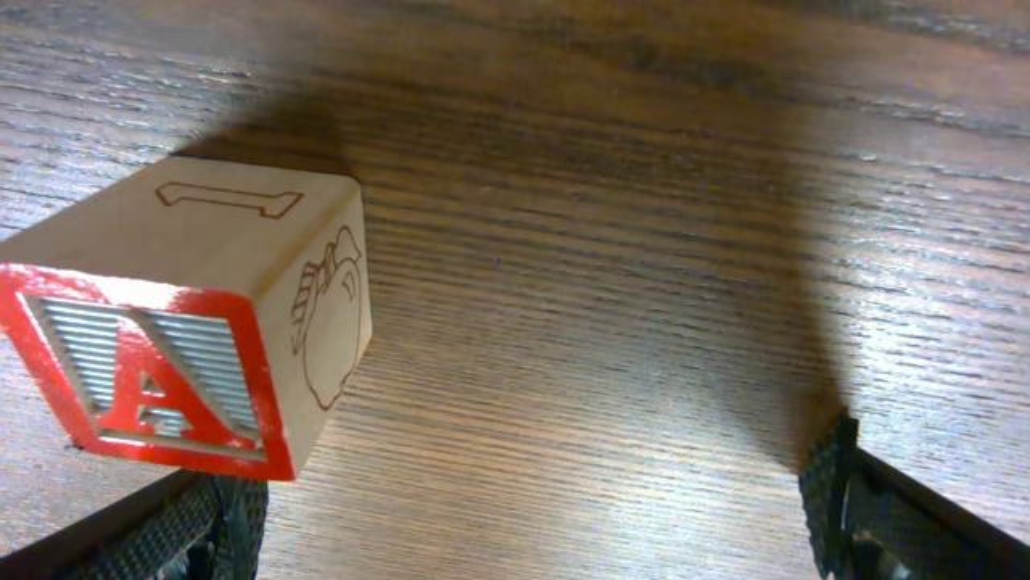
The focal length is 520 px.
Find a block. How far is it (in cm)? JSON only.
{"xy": [187, 313], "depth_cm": 5.3}
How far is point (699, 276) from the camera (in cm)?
7.9
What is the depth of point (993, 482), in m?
0.095
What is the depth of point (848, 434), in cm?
8.9
